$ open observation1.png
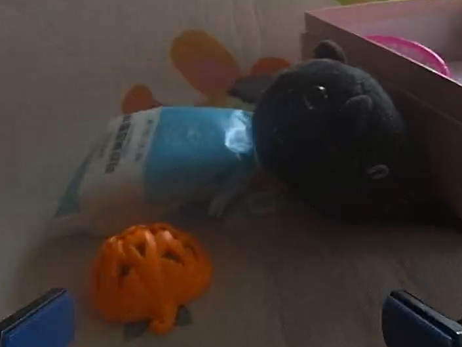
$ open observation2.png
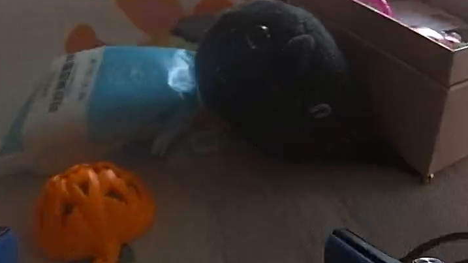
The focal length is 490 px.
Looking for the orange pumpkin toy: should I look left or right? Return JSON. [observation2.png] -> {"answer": "left"}
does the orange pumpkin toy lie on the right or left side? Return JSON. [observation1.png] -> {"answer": "left"}
